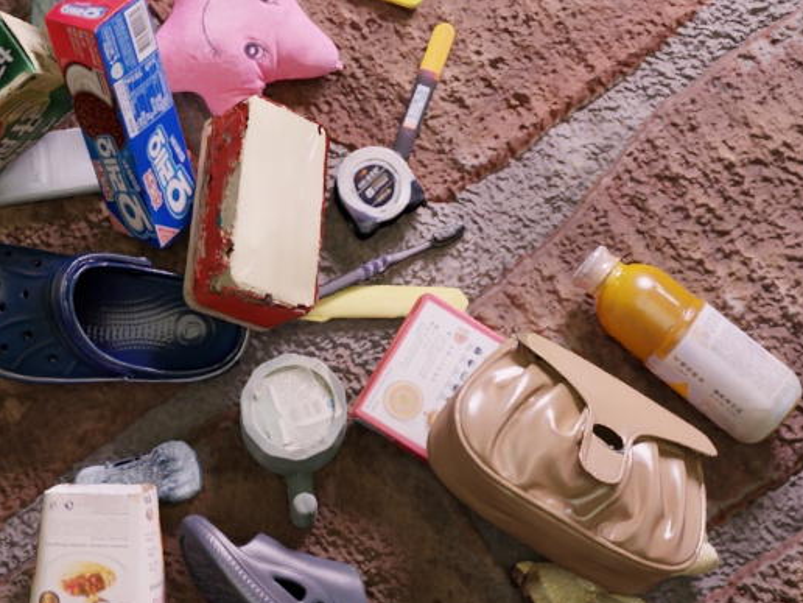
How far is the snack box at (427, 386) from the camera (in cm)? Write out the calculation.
Edge pixels: (466, 313), (388, 438)
Actual size across the line of sight: about 11.5 cm
Apparent size = sqrt((466 - 388)^2 + (438 - 313)^2) = 147 px
Focal length: about 1430 px
Distance = focal length * actual size / apparent size = 1430 * 11.5 / 147 = 111.9 cm
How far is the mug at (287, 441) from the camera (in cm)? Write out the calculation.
Edge pixels: (298, 354), (298, 528)
Actual size across the line of sight: about 13.1 cm
Apparent size = 528 - 354 = 174 px
Distance = focal length * actual size / apparent size = 1430 * 13.1 / 174 = 107.7 cm
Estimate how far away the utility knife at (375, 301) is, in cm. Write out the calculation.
Edge pixels: (312, 307), (468, 301)
Actual size across the line of sight: about 12.5 cm
Apparent size = sqrt((468 - 312)^2 + (307 - 301)^2) = 156 px
Distance = focal length * actual size / apparent size = 1430 * 12.5 / 156 = 114.6 cm
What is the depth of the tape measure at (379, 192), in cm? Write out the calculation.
Edge pixels: (340, 208), (409, 165)
Actual size across the line of sight: about 6.6 cm
Apparent size = sqrt((409 - 340)^2 + (208 - 165)^2) = 81 px
Distance = focal length * actual size / apparent size = 1430 * 6.6 / 81 = 116.5 cm
